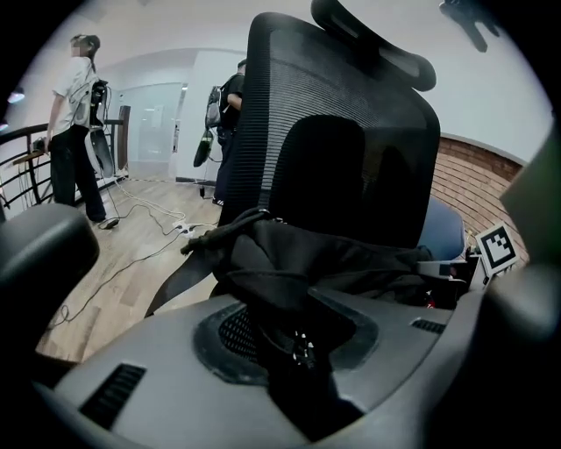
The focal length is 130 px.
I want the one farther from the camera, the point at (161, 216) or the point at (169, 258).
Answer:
The point at (161, 216) sits farther back.
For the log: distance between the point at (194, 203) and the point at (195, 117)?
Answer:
Just about 1.26 metres.
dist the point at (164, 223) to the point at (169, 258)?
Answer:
The distance is about 0.44 metres.
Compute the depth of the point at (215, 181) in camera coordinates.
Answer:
Its depth is about 1.87 metres.
